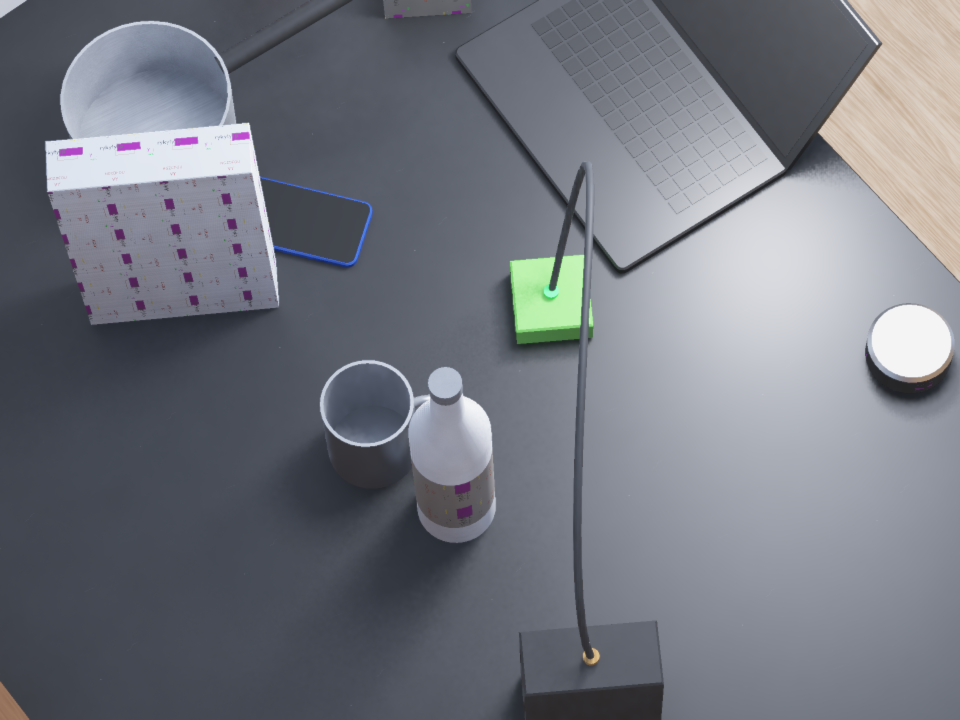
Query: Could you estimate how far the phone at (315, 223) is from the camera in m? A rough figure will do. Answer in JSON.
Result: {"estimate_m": 3.3}
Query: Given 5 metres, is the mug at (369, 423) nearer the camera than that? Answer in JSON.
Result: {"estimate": true}
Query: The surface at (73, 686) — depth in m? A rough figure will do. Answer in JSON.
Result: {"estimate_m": 3.1}
